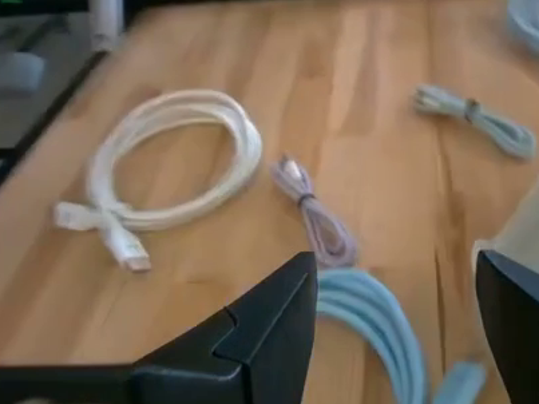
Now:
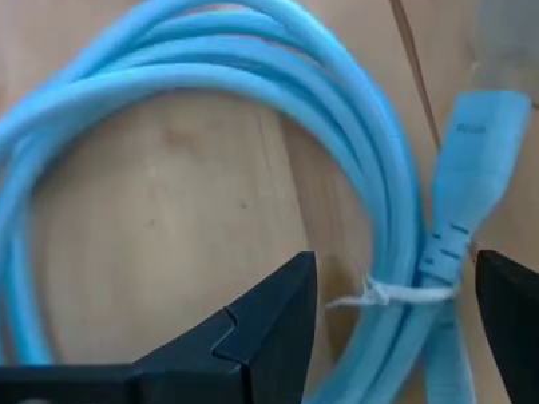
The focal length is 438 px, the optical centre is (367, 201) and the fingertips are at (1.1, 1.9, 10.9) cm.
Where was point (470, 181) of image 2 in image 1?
[449, 403]
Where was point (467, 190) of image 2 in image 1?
out of view
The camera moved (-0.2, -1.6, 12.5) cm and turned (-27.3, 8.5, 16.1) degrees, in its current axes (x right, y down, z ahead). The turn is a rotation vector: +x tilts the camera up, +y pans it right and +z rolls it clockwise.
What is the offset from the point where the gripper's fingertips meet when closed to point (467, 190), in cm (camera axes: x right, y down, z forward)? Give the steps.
Same point in image 1: out of view, so can't triangulate
Depth by eye: about 10.0 cm
Right of the camera = (x - centre x) * depth / focal length = (467 - 367) * 10.0 / 438 = 2.3 cm
Down from the camera = (y - centre y) * depth / focal length = (190 - 201) * 10.0 / 438 = -0.3 cm
From the fingertips = (right, down, depth) - fingertips = (2.3, -0.3, 10.0) - (1.1, 1.9, 10.9) = (1.2, -2.2, -0.9) cm
Between the fingers? no
